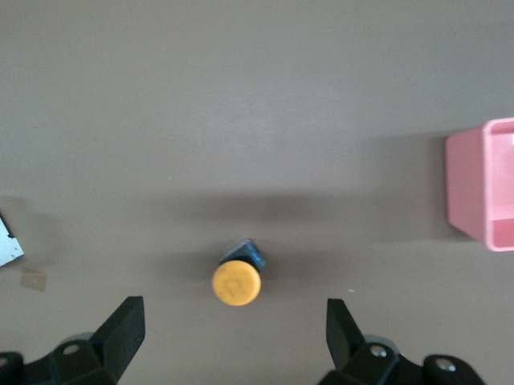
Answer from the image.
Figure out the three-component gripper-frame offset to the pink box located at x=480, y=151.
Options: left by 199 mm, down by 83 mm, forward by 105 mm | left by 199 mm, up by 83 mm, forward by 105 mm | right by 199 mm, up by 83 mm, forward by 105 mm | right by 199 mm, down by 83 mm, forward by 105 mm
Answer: right by 199 mm, up by 83 mm, forward by 105 mm
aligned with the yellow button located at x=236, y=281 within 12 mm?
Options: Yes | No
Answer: No
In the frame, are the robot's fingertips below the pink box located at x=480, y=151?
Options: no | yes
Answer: yes
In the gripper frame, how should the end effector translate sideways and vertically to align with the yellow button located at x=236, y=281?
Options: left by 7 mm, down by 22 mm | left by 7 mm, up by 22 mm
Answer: left by 7 mm, down by 22 mm
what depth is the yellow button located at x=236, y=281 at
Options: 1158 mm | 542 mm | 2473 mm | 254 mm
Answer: 254 mm
